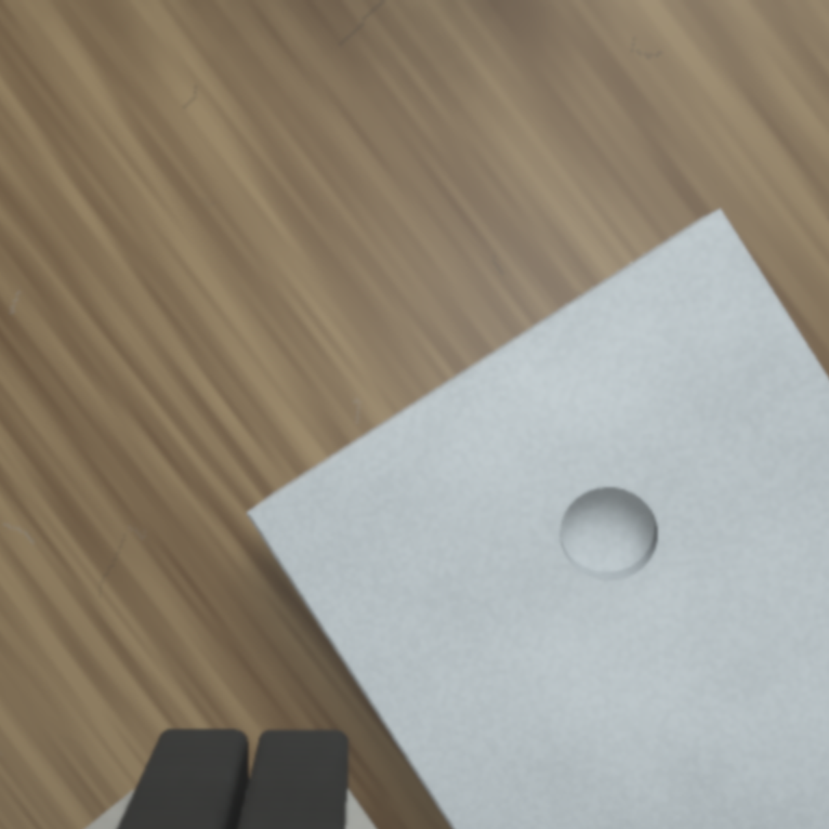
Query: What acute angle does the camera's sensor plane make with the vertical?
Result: 81 degrees.
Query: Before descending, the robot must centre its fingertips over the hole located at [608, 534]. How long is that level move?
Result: 1.5 inches.
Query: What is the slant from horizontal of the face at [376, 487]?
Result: 0 degrees.
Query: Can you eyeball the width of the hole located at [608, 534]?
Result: 0.4 inches.
